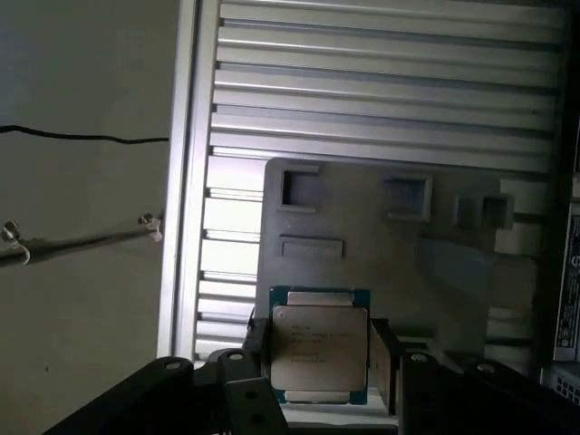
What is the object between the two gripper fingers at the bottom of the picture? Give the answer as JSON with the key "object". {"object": "computer processor"}
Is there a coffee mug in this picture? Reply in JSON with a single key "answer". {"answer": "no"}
Report the depth value at the cpu at 319,344. Round it. 0.16 metres
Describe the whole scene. A black gripper reaches in from the bottom of a dimly lit view over a ribbed metal surface. A grey plate with several raised shapes lies on the surface, and a plain floor with a dark cable is visible to the left.
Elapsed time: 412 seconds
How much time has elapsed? The elapsed time is 412 seconds.
